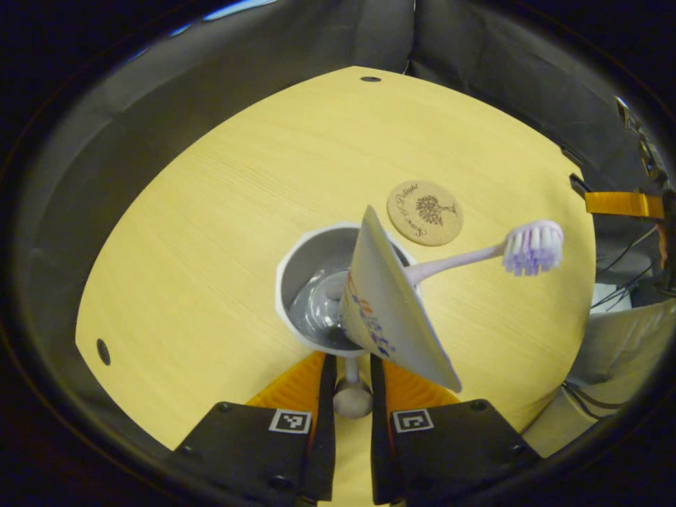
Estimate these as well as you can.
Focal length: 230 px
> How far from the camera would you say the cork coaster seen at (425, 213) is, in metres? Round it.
0.28 metres.
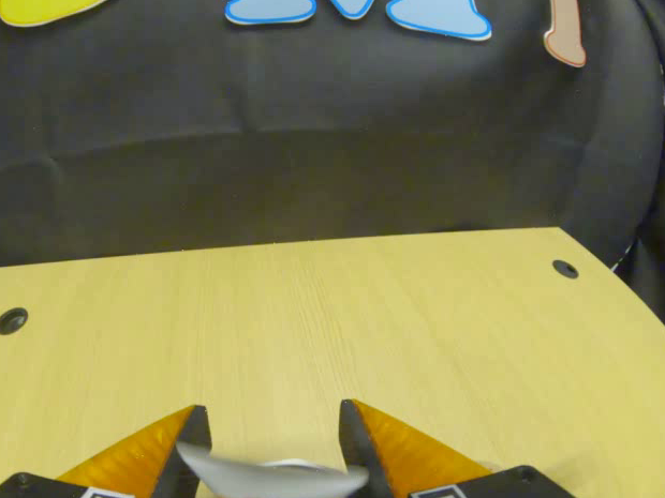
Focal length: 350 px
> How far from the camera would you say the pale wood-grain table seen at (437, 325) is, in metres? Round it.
0.42 metres.
